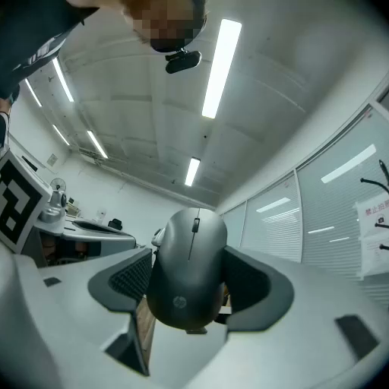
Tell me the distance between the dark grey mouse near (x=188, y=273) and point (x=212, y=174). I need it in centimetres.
roughly 349 centimetres
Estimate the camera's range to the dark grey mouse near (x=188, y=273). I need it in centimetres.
It's 7 centimetres away.
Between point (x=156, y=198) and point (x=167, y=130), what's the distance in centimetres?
Estimated: 227 centimetres.
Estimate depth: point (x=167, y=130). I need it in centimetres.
The camera is 256 centimetres from point (x=167, y=130).
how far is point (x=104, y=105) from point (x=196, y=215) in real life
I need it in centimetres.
About 388 centimetres apart.
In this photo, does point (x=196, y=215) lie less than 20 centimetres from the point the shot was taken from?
yes
